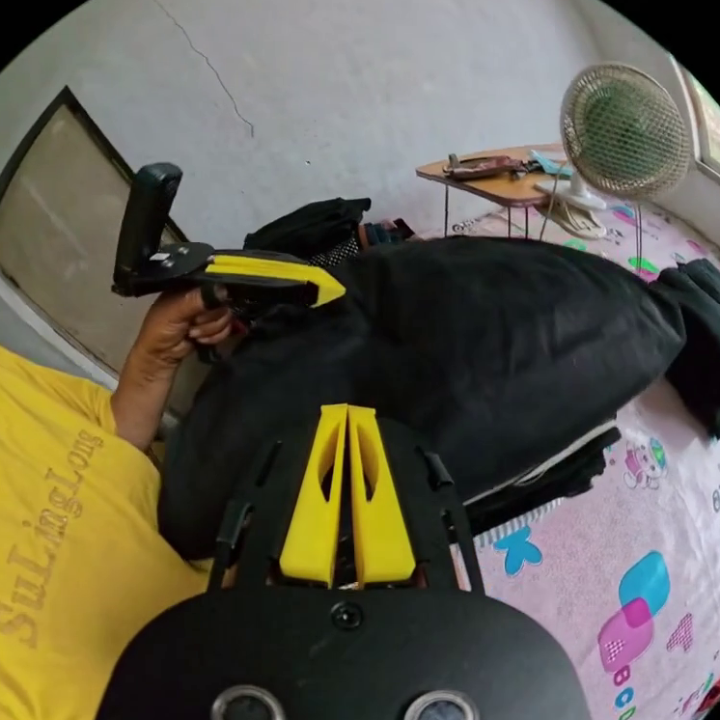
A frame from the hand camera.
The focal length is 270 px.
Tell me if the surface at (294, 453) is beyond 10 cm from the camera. no
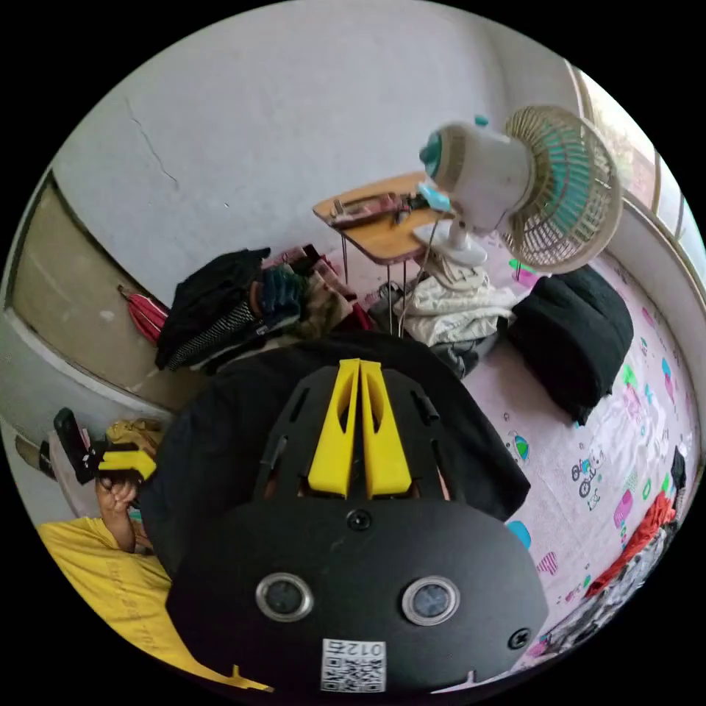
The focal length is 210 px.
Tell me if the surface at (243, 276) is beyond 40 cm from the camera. yes
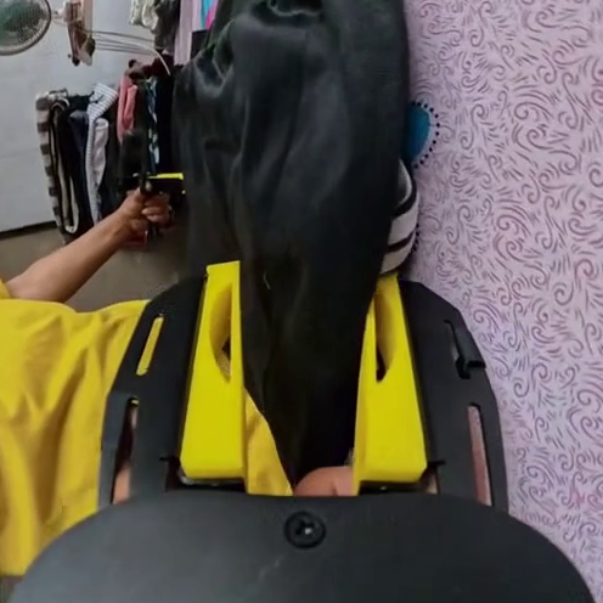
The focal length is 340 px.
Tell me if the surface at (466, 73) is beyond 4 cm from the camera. yes
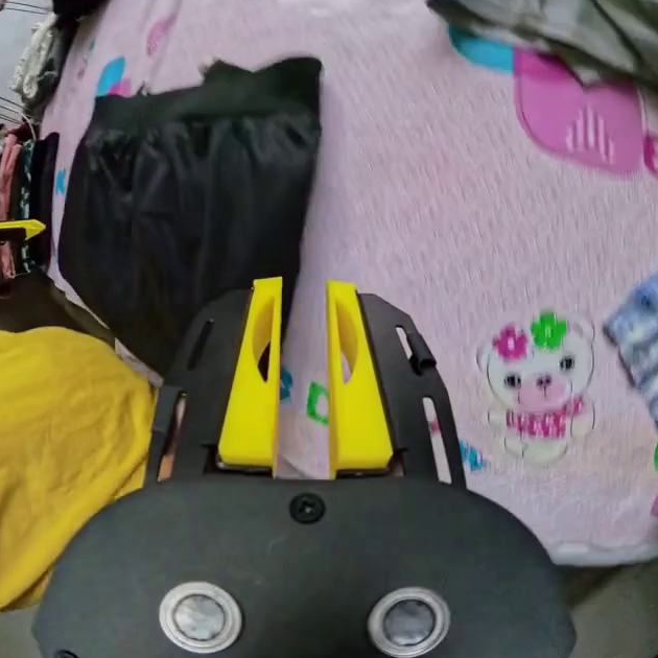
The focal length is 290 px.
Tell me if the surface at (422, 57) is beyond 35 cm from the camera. no
